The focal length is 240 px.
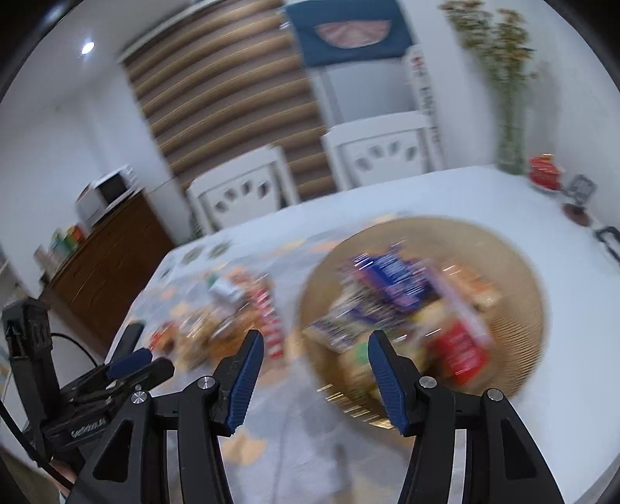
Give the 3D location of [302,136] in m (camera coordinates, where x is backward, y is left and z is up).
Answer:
(-1.512, 0.065, 0.994)

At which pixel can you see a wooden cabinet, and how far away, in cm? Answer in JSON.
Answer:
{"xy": [112, 256], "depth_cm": 111.4}

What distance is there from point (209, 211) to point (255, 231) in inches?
12.55

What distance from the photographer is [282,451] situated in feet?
0.668

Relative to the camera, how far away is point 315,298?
0.899 ft

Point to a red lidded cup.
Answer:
(545,171)

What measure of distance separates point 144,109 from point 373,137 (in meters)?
1.798

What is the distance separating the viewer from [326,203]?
0.603 metres

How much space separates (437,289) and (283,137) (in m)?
1.653

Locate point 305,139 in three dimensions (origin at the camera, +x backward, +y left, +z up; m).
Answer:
(-1.530, 0.041, 0.974)

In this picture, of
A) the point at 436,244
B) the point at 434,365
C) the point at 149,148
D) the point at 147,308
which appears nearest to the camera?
the point at 434,365

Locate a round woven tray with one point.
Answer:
(523, 271)

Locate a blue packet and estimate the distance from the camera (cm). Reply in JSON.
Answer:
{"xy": [391, 275], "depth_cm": 23.8}

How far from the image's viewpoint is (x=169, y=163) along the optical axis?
4.984 feet

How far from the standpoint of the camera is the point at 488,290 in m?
0.202

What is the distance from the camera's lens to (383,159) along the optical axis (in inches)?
26.84

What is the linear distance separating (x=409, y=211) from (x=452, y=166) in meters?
0.459

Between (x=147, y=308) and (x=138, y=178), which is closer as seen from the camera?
(x=147, y=308)

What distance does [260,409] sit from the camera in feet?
0.818

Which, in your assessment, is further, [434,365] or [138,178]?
[138,178]

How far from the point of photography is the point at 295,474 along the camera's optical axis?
18.1cm
